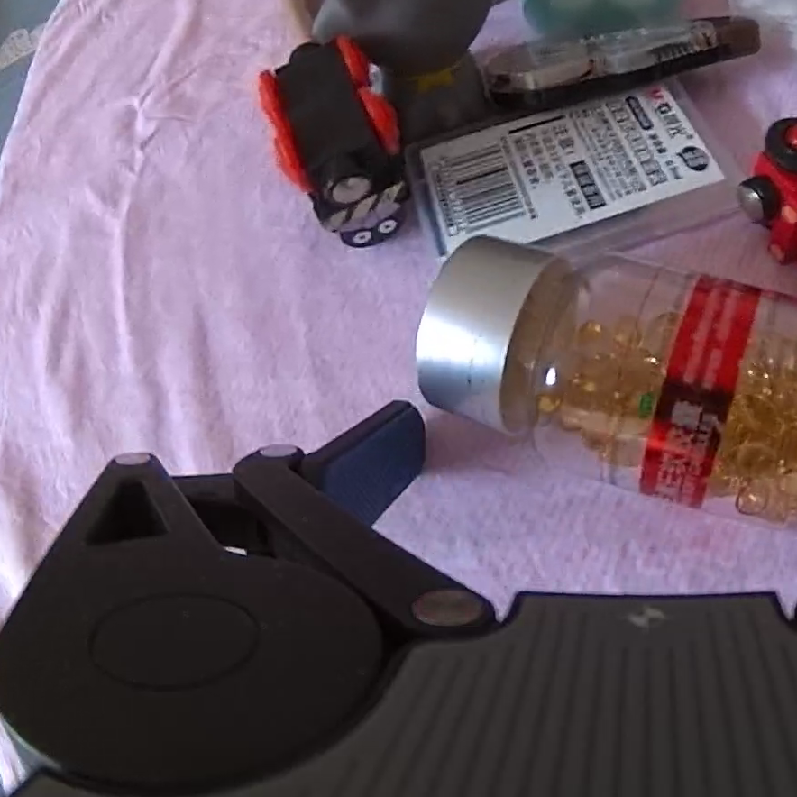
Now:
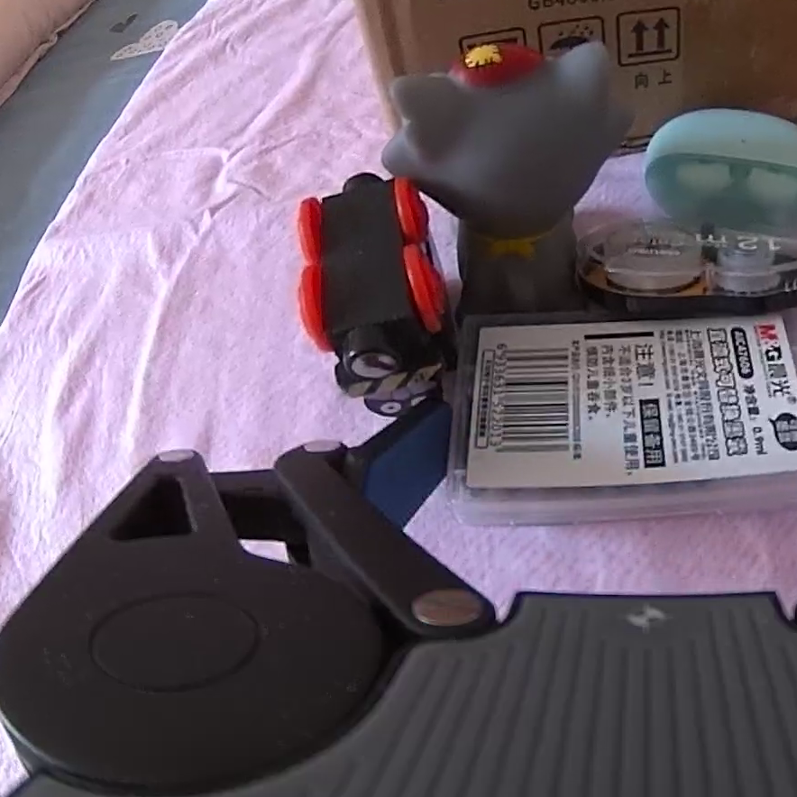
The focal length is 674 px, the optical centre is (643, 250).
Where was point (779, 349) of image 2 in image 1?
[667, 104]
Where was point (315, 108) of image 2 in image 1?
[207, 38]
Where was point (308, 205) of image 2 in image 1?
[266, 78]
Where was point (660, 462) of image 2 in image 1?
[601, 202]
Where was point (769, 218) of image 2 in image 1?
[635, 19]
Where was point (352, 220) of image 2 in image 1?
[307, 78]
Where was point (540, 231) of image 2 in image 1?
[456, 60]
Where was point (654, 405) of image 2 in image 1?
[581, 165]
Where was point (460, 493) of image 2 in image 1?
[447, 270]
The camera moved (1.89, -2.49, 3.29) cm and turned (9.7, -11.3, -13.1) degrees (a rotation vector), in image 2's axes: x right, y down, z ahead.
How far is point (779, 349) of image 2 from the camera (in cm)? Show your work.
In image 1: (667, 104)
Lens distortion: small
With the camera's turn undone = (667, 104) rotated by (-9.7, 11.3, 13.1) degrees = (820, 242)
Disparity in y = 242 − 349 = -107 px
Pixels from centre = 242 − 250 = -8 px
Depth = (focal length × move down − pixels from centre × move ahead) / disparity = (674 × (-2.49) − (-8) × 3.29) / (-107) = (-1678.26 − (-26.32)) / (-107) = -1651.94 / (-107) = 15.4 cm
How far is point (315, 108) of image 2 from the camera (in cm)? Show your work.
In image 1: (207, 38)
Lens distortion: too large to triangulate
Depth by eye ≈ 25.3 cm
